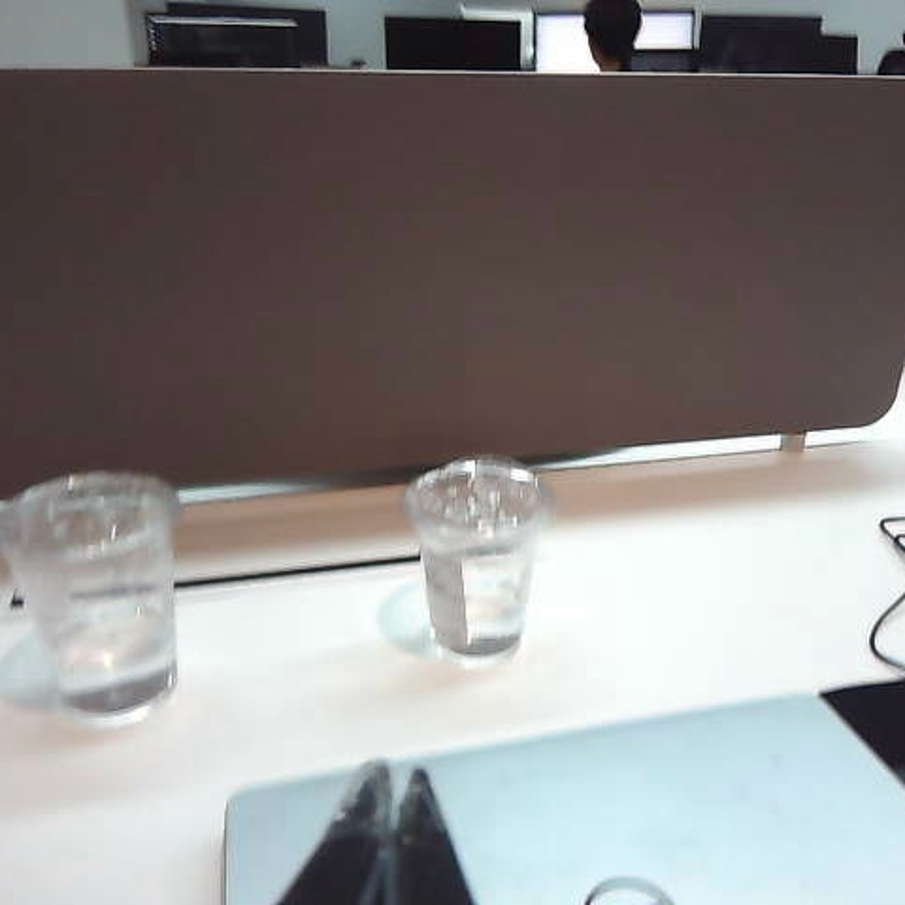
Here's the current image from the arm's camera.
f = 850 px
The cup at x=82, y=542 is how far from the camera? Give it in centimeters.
Looks like 45.3 cm.
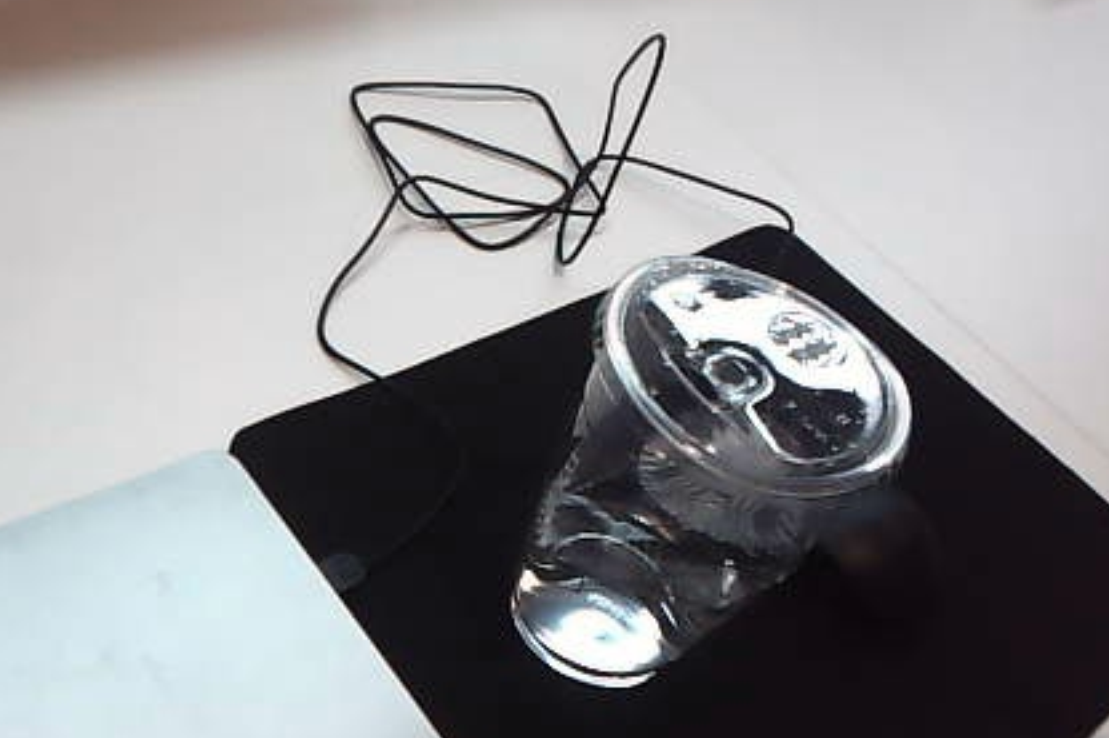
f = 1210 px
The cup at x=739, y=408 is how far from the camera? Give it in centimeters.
Looks like 34.3 cm.
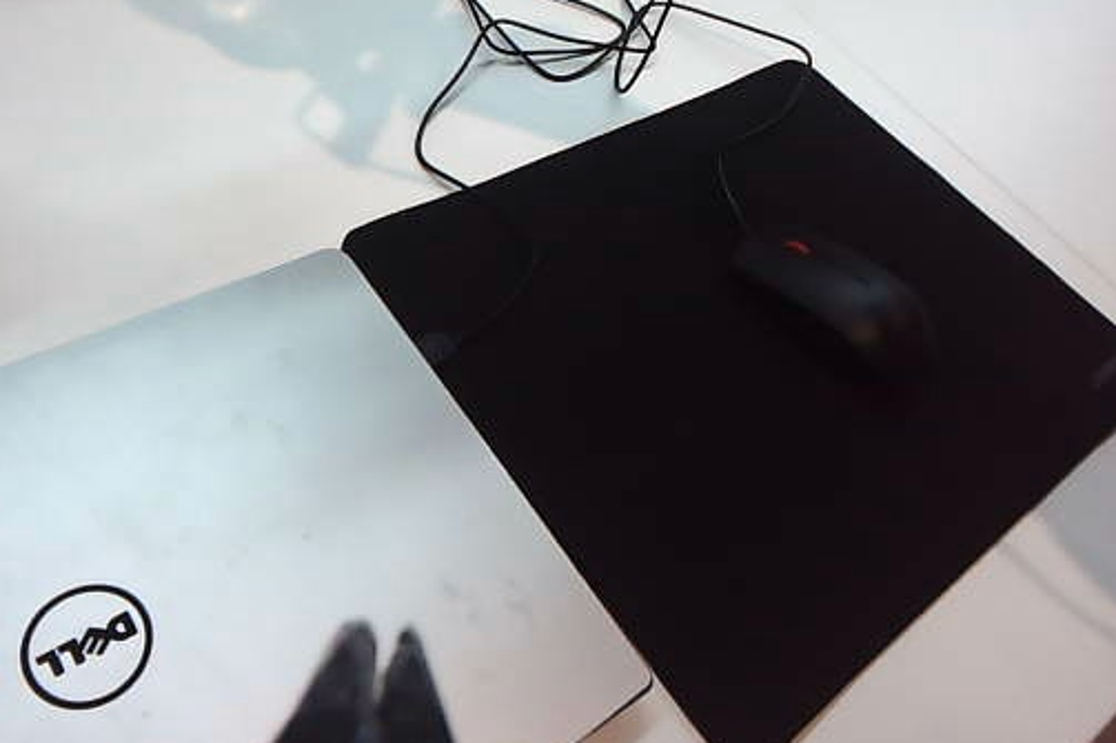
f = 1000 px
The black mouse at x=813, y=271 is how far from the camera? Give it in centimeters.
Looks like 50.8 cm.
